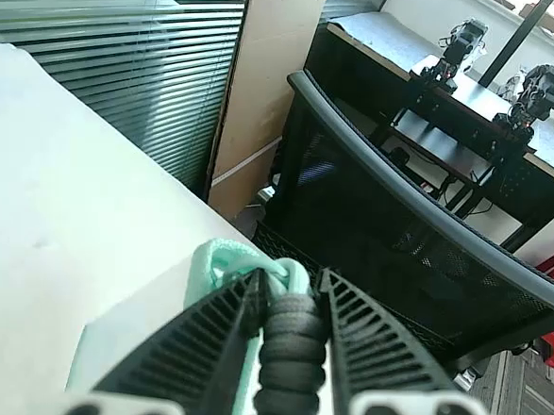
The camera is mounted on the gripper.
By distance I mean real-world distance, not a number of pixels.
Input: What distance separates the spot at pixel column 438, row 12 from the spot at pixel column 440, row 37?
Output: 3.7 inches
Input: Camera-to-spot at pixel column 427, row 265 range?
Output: 22.3 inches
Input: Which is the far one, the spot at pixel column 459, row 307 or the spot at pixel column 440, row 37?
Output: the spot at pixel column 440, row 37
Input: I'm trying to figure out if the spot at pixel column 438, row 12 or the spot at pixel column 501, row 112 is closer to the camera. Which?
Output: the spot at pixel column 501, row 112
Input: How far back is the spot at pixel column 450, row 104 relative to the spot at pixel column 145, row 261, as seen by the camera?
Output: 24.2 inches
